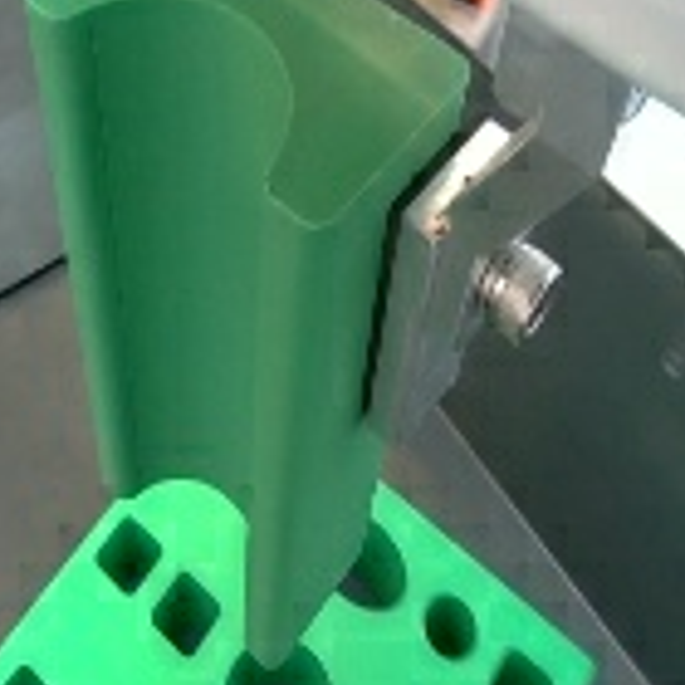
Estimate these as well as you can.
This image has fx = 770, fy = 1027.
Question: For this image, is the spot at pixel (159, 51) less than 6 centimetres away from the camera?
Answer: nope

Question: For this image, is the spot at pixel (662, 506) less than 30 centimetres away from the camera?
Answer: nope

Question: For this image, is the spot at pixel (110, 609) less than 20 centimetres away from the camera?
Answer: nope

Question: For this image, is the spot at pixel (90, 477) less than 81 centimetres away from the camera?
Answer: yep

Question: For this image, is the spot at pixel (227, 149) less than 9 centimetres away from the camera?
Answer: nope

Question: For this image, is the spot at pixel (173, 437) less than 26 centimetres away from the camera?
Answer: yep

